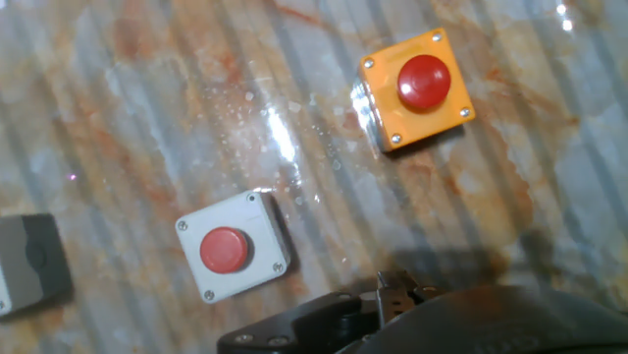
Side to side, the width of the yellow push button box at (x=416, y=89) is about 74 mm.
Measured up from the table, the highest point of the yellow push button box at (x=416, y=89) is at 86 mm.
